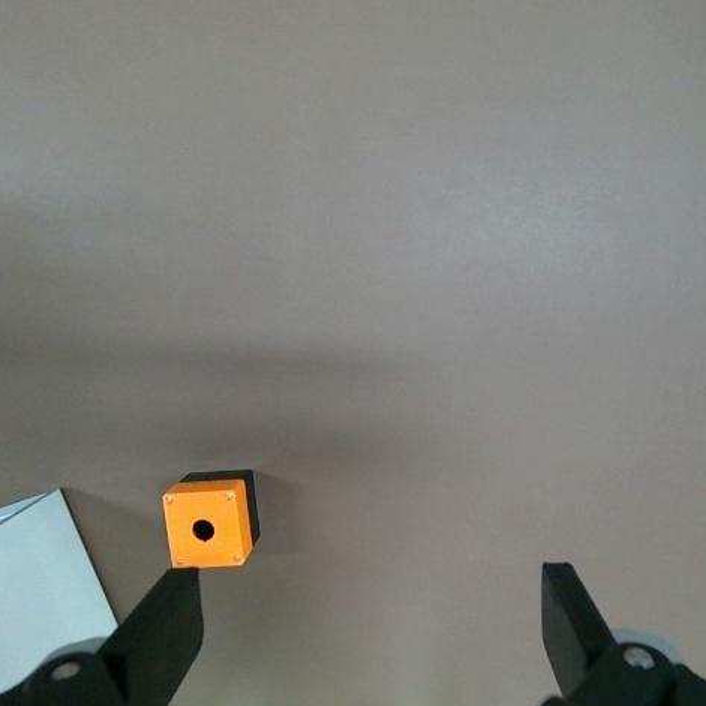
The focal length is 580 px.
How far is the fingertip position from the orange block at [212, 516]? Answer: Around 44.1 centimetres, I'd say.
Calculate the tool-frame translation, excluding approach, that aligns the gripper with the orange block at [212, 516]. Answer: You'd move 17.6 centimetres left and 13.4 centimetres down.
